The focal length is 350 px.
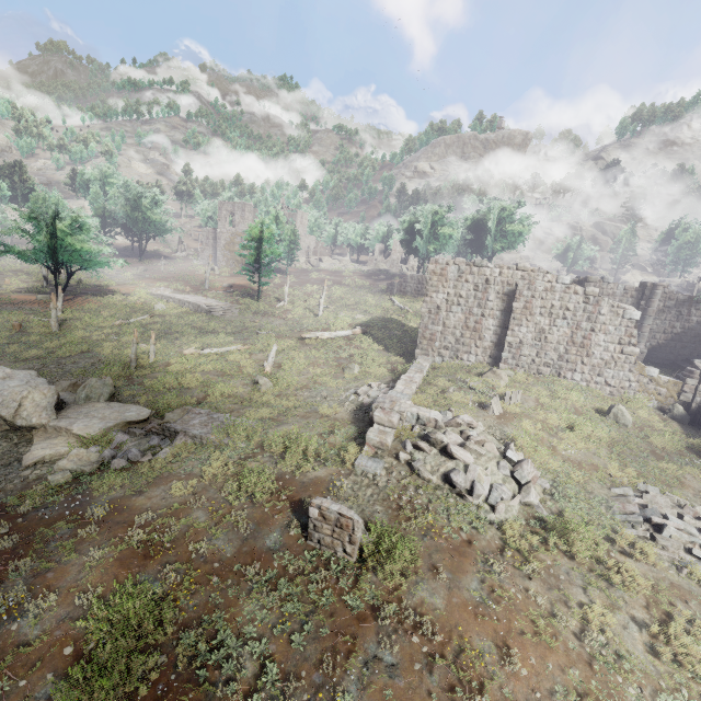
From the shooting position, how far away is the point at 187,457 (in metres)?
11.9

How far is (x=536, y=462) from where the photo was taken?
1259cm

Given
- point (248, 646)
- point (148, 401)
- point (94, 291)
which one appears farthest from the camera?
point (94, 291)

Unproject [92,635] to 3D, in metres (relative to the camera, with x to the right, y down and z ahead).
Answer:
(-4.72, 5.22, 6.42)

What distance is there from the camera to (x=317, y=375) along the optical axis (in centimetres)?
2050

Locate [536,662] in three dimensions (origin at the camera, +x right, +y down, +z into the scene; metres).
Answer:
(3.73, 6.27, 7.05)

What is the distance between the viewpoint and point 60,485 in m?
10.5

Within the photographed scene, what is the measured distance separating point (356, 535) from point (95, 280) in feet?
183

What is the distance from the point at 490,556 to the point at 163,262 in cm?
6327

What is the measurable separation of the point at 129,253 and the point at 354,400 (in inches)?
3059

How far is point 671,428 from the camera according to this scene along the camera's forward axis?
666 inches

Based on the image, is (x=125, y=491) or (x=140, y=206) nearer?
(x=125, y=491)

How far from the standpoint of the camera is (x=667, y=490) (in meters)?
12.1

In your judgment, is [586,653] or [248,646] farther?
[586,653]

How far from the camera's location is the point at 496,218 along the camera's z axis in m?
47.7

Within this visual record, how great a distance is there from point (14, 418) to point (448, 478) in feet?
53.2

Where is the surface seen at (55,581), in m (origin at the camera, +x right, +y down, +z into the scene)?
(-6.13, 4.78, 7.27)

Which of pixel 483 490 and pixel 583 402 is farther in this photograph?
pixel 583 402

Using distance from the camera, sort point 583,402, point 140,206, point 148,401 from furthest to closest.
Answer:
point 140,206 → point 583,402 → point 148,401

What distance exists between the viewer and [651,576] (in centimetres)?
913

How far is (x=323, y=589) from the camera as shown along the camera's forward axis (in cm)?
781

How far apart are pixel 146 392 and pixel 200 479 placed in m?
9.15

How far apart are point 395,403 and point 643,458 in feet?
33.9
